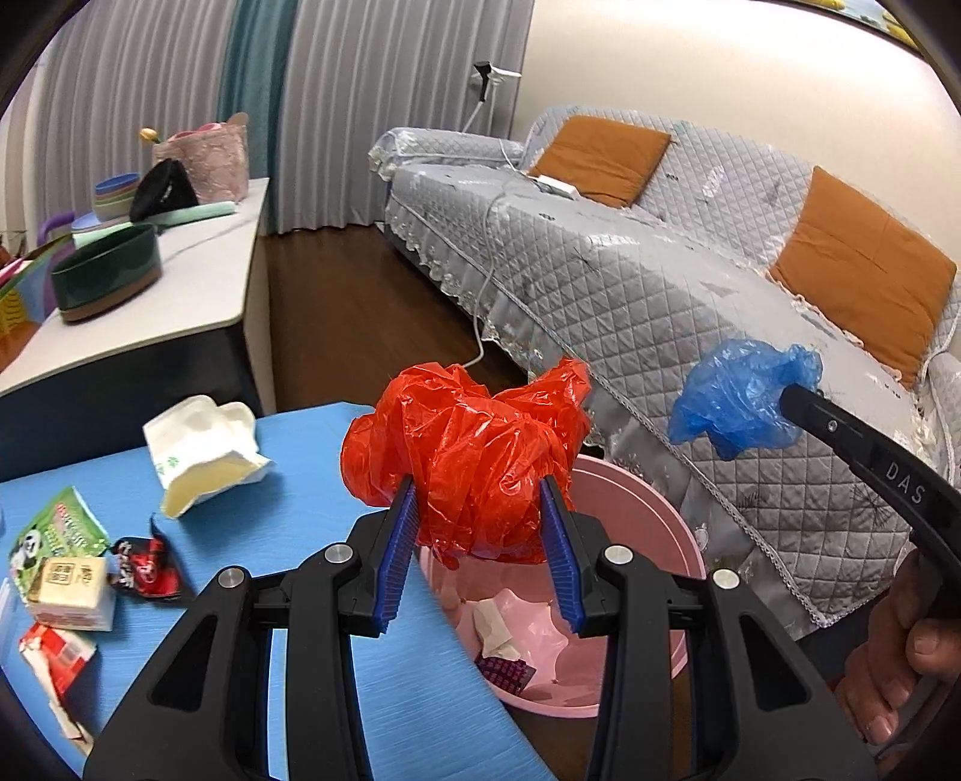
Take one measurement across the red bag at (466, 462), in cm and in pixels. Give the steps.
Real size ≈ 6.5 cm
Opposite edges: (462, 367), (470, 554)
Apparent size = √((470 − 462)² + (554 − 367)²) = 187 px
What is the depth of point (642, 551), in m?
0.333
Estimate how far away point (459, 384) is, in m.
0.126
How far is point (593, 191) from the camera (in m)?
1.092
